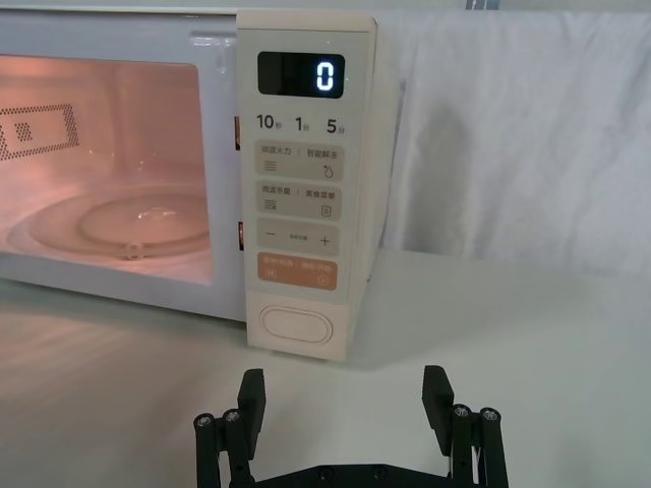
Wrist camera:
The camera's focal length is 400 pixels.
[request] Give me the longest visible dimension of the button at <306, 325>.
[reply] 5.6 cm
